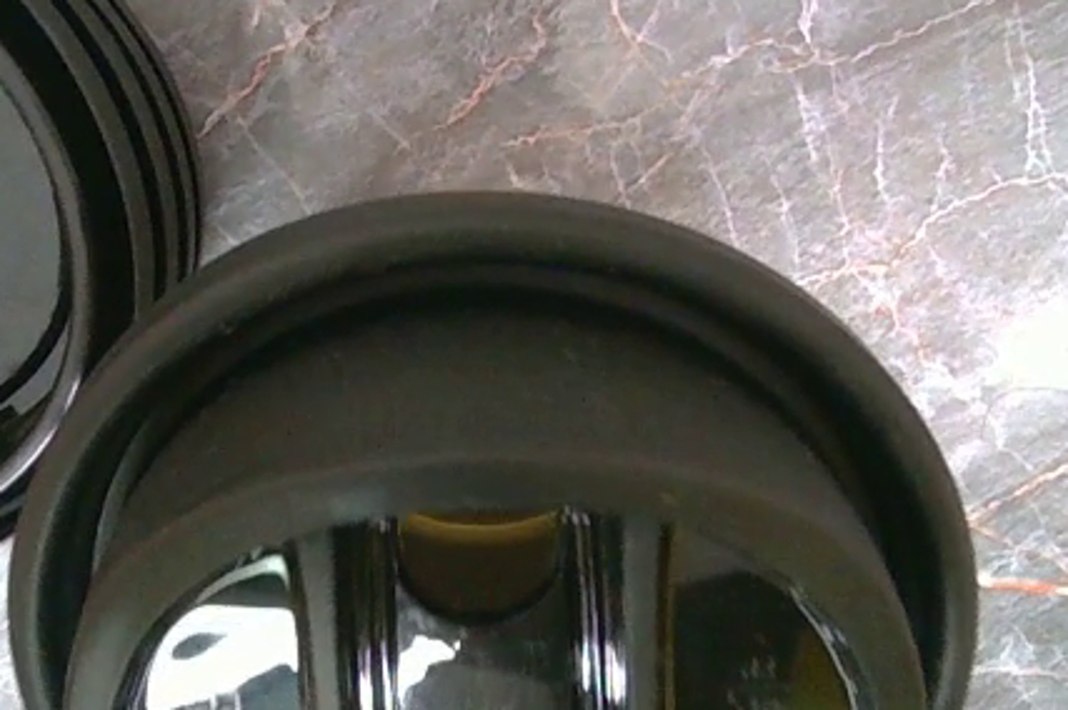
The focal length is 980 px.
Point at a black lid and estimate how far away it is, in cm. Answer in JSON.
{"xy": [491, 623], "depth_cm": 8.1}
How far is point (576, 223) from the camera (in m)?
0.078
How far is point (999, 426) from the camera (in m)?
0.178
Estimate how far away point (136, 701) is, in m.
0.079
